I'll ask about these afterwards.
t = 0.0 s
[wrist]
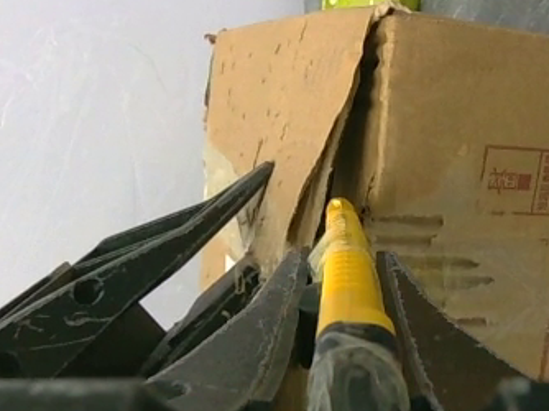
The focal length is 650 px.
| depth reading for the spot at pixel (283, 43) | 26 cm |
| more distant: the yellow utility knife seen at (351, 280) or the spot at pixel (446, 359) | the yellow utility knife seen at (351, 280) |
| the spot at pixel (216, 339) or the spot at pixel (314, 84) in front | the spot at pixel (216, 339) |
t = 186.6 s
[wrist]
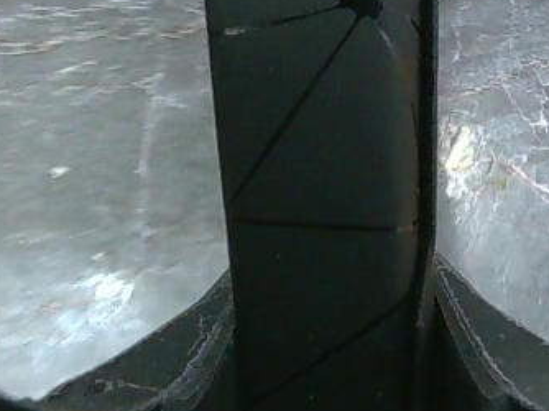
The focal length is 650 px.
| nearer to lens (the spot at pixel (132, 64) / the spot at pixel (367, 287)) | the spot at pixel (367, 287) |
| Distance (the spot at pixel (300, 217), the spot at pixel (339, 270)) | 1 cm |
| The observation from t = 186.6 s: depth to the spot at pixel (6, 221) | 19 cm |
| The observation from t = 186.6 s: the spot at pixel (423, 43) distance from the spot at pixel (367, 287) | 4 cm |
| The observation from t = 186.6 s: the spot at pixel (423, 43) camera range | 9 cm |
